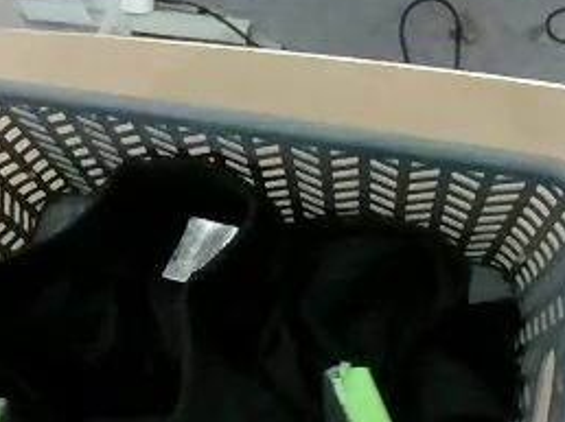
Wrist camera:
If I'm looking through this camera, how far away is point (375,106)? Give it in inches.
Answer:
The depth is 18.4 inches.
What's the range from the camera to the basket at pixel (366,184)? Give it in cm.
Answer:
Its depth is about 35.4 centimeters.
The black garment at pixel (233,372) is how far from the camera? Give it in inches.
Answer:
11.7 inches.
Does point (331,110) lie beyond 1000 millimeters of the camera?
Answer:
no
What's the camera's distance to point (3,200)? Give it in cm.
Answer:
The camera is 41.5 centimeters from point (3,200).
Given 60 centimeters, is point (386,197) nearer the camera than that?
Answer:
yes
